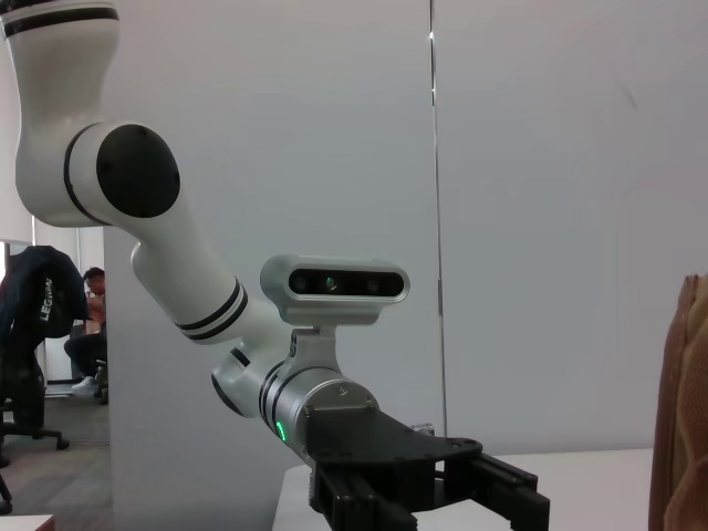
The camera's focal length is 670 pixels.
> Quick one: depth of the point at (508, 262)?
Around 80.9 centimetres.
> Estimate the distance from the camera to the point at (605, 481).
Around 71.7 centimetres.
> How far back from the lens is the point at (642, 199)?
Around 80.9 centimetres.
> distance camera the point at (127, 250)
Around 79.6 centimetres.
> Looking at this photo, what's the depth of the point at (471, 118)?
Around 80.8 centimetres.
